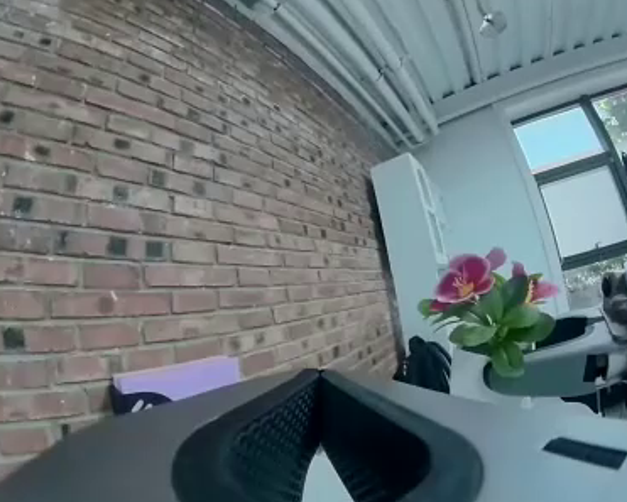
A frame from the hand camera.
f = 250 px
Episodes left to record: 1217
**depth from camera for point (365,261)**
1.30m

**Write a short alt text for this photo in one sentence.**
A low view past a dark gripper shows a brick wall, a tall white cabinet and a leafy plant with pink flowers near a window.

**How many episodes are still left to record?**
1217 episodes

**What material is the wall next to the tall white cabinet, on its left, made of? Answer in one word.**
Brick

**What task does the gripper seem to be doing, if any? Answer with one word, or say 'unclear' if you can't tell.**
Unclear

**camera to the flowers at (490,305) distance pls**
0.17m

